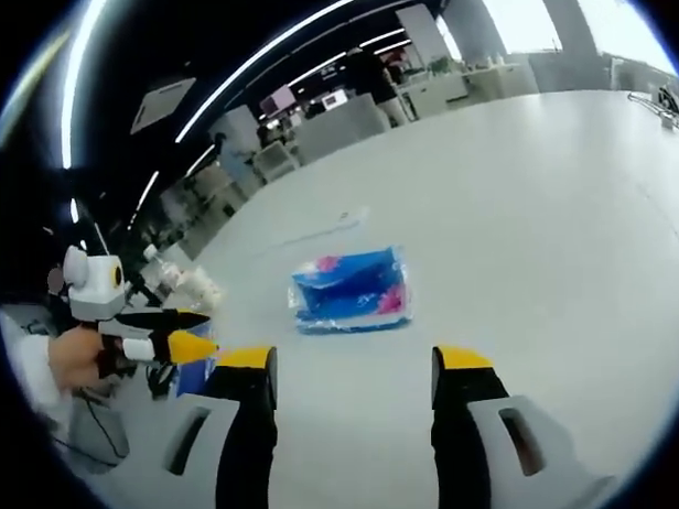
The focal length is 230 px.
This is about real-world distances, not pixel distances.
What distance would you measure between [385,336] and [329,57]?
5.624 metres

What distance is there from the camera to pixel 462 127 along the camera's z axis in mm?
482

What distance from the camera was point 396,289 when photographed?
22.5 centimetres

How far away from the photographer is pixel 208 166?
446.3 cm

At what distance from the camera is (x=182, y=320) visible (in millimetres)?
248

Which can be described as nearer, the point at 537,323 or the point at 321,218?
the point at 537,323

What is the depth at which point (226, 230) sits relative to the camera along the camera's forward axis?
2.763 feet

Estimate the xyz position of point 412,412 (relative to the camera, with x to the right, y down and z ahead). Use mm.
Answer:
(51, 116, 135)

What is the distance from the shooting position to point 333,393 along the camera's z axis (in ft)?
0.583

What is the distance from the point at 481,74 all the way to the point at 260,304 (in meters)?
3.618

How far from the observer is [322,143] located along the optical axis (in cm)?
108.7

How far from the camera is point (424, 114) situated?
7.635 ft

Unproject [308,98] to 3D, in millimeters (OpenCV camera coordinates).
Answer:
(-484, -2255, 2820)

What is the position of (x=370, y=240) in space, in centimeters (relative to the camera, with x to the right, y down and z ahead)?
(4.3, -1.9, 31.9)

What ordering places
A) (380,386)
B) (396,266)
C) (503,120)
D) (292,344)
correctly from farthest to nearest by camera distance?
(503,120) → (292,344) → (396,266) → (380,386)

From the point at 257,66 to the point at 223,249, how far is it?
5023 millimetres

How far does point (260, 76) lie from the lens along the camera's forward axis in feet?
12.661

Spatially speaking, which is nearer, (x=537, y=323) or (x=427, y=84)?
(x=537, y=323)

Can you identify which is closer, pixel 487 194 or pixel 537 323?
pixel 537 323

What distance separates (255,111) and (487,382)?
5802 millimetres

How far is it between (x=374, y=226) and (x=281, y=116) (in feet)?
11.872

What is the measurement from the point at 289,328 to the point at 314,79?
347.8cm

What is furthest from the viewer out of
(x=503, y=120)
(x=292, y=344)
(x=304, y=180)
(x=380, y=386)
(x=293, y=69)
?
(x=293, y=69)
